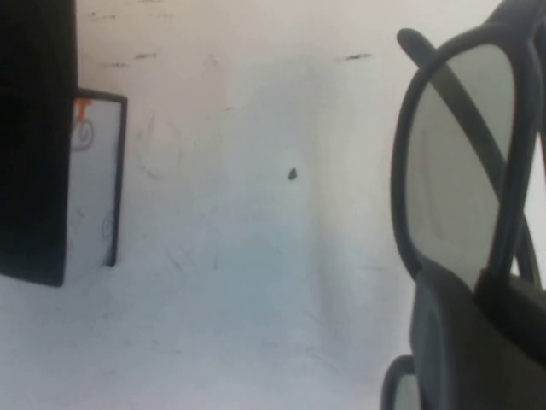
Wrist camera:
The estimated depth of pixel (x=153, y=387) from the camera is 20.8 cm.
Given pixel (x=194, y=280) and pixel (x=466, y=295), the farther one from the lens is pixel (x=194, y=280).
Looking through the camera, pixel (x=156, y=34) is about 19.3 cm away.
A straight line from pixel (x=156, y=34) to pixel (x=302, y=279) would be 10.6 cm long.
